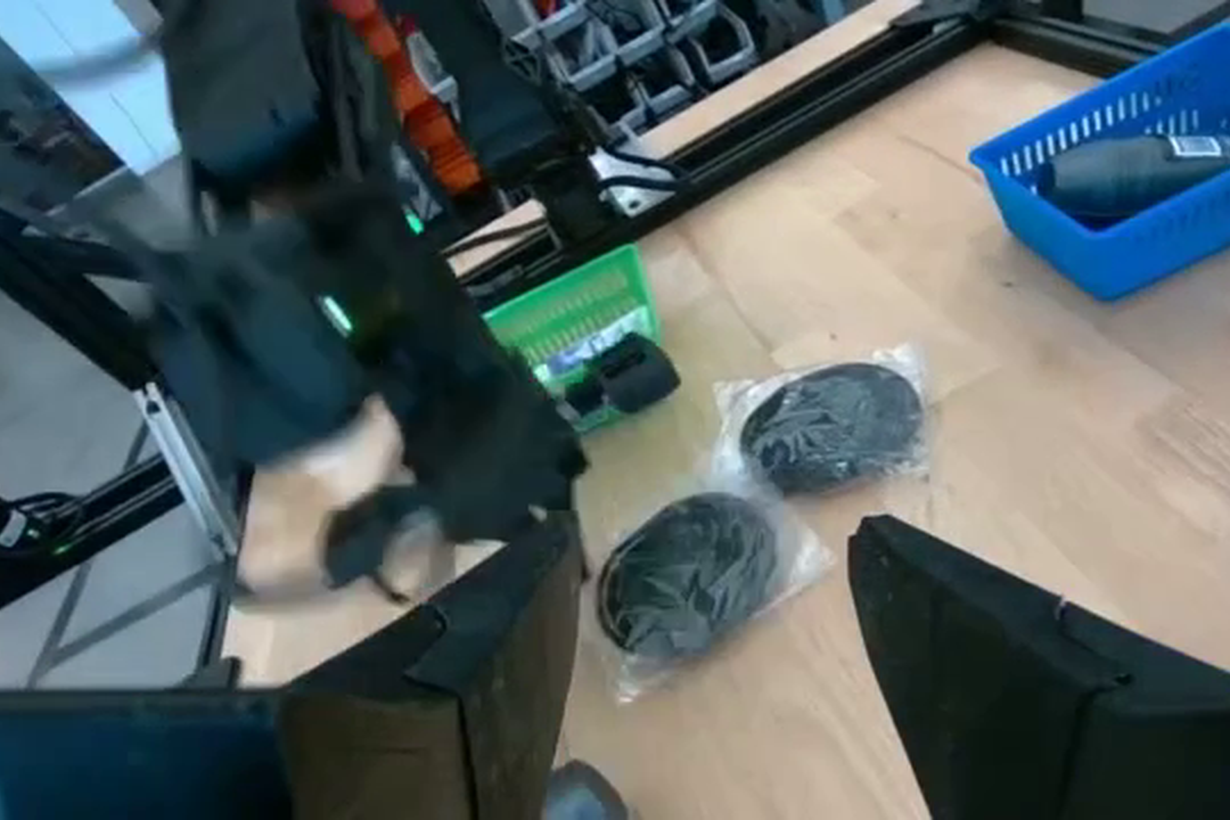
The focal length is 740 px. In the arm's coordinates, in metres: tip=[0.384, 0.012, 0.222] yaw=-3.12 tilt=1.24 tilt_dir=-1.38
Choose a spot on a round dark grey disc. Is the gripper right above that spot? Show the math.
Round dark grey disc: pixel (693, 559)
Going straight down, the gripper lands: below the picture
Error right in the picture ~ -0.081 m
Error up in the picture ~ 0.160 m
Picture right, in the arm's axes = (cos(yaw), sin(yaw)) = (cos(-3.12), sin(-3.12)) = (-1.000, -0.022)
Picture up, in the arm's axes = (-sin(yaw), cos(yaw)) = (0.022, -1.000)
Move = error right * picture right + error up * picture up = -0.081 * (-1.000, -0.022) + 0.160 * (0.022, -1.000) = (0.085, -0.158) m
Target = tip + move = (0.384, 0.012) + (0.085, -0.158) = (0.469, -0.146) m
Distance to move = sqrt(0.085**2 + (-0.158)**2) = 0.179 m
Lined up (within 0.02 m)? 0.179 >= 0.02, so no
